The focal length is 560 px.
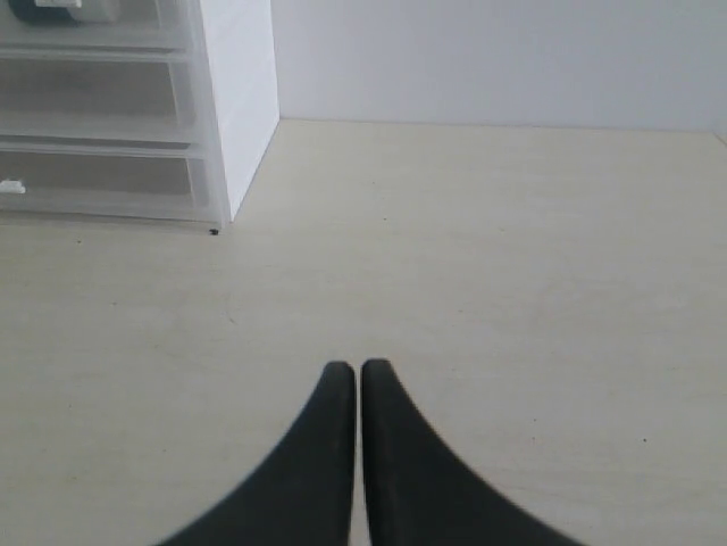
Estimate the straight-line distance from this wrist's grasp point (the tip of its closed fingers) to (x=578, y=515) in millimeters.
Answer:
218

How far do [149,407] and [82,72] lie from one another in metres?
0.257

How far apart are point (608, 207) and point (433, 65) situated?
0.814ft

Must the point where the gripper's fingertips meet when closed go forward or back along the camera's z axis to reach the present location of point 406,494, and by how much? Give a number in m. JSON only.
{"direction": "back", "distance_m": 0.051}

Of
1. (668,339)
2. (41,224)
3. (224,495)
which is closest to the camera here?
(224,495)

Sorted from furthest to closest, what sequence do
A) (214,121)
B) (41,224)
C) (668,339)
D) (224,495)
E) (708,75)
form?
(708,75)
(41,224)
(214,121)
(668,339)
(224,495)

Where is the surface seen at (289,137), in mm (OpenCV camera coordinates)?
(-83, -128, 644)

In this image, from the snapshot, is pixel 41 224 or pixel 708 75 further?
pixel 708 75

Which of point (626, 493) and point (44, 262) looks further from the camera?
point (44, 262)

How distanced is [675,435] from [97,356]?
352 mm

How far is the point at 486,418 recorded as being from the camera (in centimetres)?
32.7

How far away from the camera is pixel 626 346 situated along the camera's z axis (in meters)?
0.377

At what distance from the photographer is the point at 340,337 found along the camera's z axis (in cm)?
38.0

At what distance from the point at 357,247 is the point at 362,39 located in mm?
276

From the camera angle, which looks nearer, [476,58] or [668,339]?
[668,339]

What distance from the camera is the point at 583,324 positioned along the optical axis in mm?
394

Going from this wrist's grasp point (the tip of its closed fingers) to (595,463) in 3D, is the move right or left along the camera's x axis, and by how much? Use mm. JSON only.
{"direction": "right", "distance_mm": 126}

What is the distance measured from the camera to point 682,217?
511mm

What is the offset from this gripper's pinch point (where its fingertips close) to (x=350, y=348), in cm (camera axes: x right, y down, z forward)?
(-0.7, 3.4, 25.1)

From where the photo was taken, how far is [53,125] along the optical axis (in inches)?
17.63

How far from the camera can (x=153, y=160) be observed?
45.9 cm

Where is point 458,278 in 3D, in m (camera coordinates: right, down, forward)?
(0.075, 0.023, 0.435)

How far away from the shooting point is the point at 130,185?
0.476 meters

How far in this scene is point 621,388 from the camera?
1.140 feet

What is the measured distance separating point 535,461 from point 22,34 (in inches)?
17.38

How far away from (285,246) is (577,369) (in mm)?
241

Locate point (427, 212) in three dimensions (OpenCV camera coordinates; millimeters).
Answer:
(61, -34, 515)
